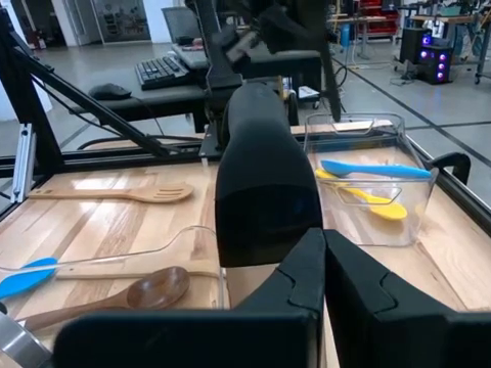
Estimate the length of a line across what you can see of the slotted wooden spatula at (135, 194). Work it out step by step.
Physical size ≈ 28.3 cm
Endpoints: (34, 199), (190, 192)
Size in the image = √((190 − 34)² + (199 − 192)²) = 156 px
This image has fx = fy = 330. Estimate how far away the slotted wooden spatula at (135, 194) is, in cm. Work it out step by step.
Distance from the camera = focal length × physical size / size in the image = 330 × 28.3 / 156 = 59.9 cm
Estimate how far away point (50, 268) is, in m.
0.413
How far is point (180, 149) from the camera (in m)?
0.707
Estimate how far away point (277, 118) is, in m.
0.160
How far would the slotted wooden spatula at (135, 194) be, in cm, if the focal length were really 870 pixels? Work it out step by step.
Distance from the camera = focal length × physical size / size in the image = 870 × 28.3 / 156 = 157.8 cm
